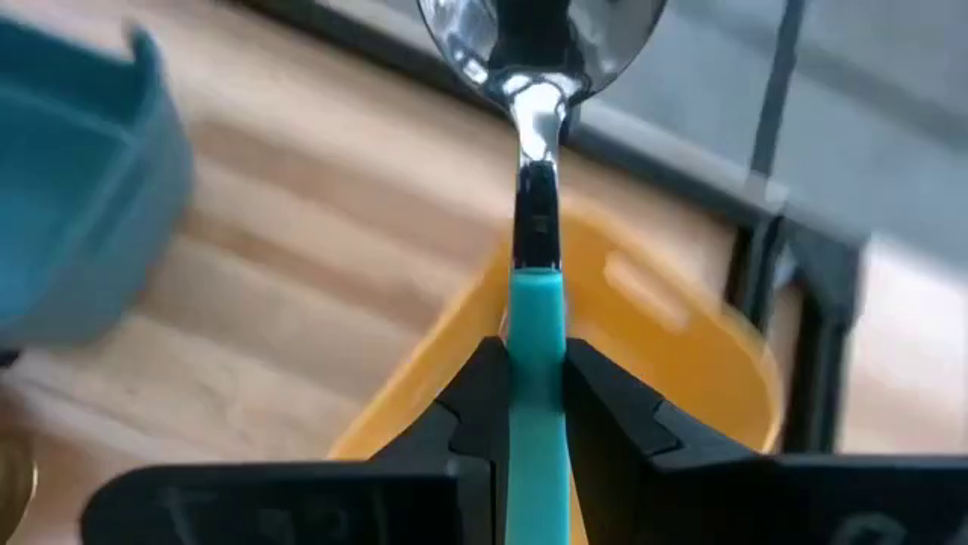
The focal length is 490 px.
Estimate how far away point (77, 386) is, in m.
0.226
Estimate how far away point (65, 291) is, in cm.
18.0
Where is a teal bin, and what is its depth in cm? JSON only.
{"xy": [96, 152], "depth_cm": 24.8}
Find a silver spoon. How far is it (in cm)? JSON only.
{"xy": [536, 52], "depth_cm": 10.4}
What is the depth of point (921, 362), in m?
0.322
